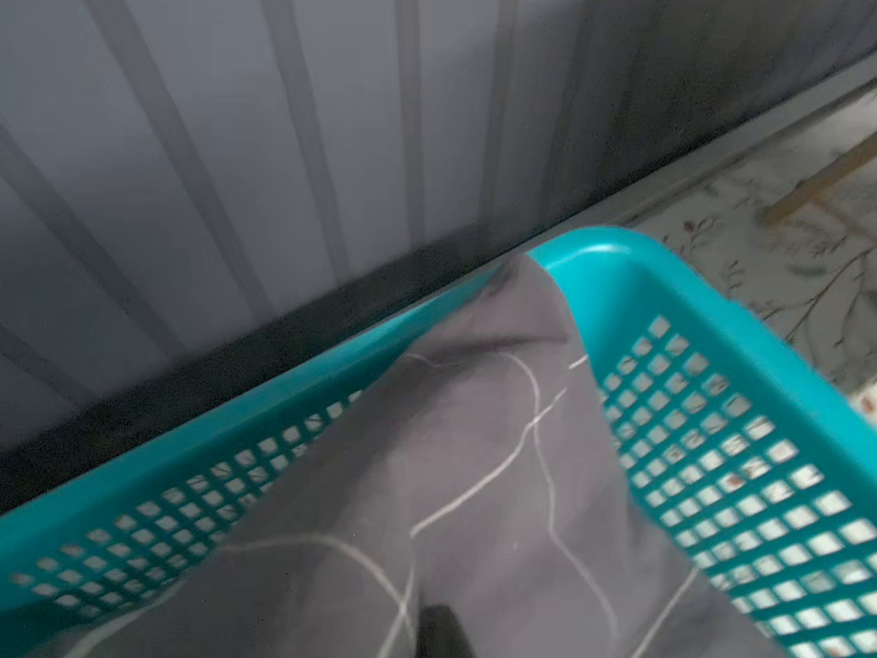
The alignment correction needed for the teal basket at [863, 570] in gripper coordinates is 17.0 centimeters to the right and 4.5 centimeters down.
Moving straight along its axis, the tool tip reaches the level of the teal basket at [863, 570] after 5.2 centimeters.
